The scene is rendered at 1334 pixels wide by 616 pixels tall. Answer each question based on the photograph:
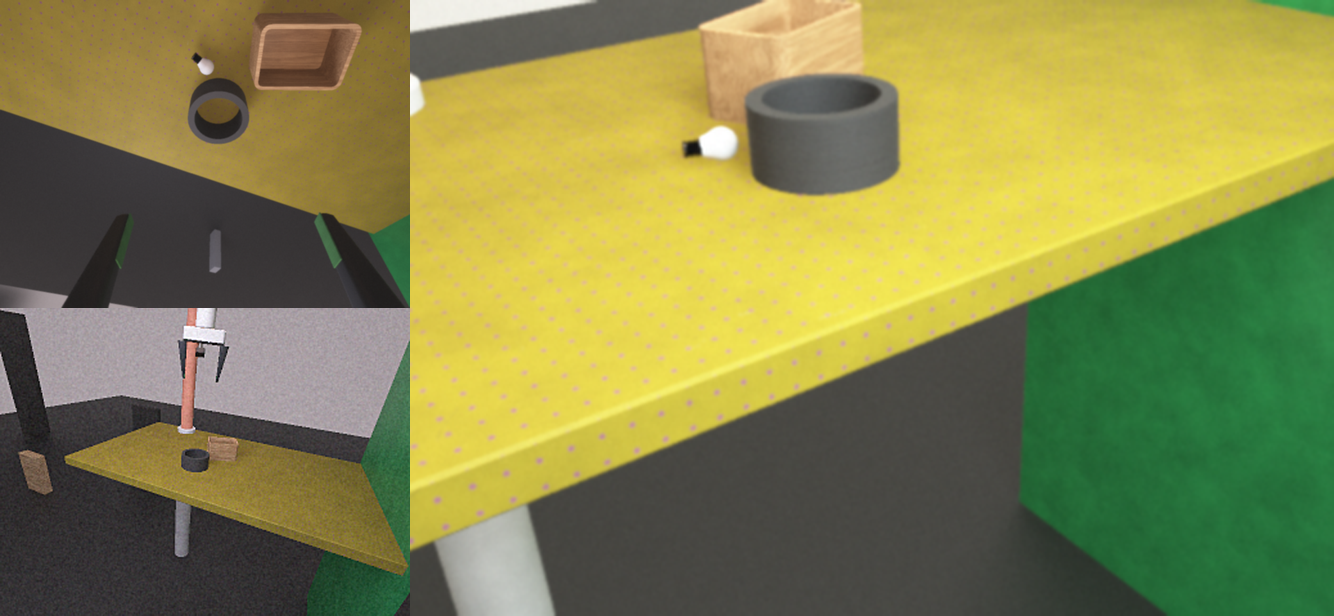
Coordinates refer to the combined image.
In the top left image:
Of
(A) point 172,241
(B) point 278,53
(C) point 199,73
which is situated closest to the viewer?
(B) point 278,53

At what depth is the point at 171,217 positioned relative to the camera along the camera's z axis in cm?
209.8

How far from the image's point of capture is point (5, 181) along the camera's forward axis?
185.1 centimetres

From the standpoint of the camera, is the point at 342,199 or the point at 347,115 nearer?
the point at 347,115

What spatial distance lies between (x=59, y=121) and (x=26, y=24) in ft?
0.542

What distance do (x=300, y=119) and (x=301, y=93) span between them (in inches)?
1.95

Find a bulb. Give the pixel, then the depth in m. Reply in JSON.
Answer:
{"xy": [203, 64], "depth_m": 0.333}

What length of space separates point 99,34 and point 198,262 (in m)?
2.765

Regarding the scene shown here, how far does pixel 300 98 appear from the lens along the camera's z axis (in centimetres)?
38.2

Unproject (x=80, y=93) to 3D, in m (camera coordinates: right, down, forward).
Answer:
(-0.214, -0.103, 0.392)

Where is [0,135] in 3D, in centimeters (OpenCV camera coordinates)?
(-138.4, -12.8, 153.8)

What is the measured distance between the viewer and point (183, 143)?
455 mm

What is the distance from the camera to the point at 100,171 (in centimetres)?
173.5

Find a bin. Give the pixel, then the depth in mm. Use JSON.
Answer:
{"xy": [301, 50], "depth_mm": 330}

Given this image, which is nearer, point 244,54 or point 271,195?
point 244,54

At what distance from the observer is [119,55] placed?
348 millimetres

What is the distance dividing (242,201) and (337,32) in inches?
67.19

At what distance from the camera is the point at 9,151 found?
1.635m

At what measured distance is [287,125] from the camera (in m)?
0.419
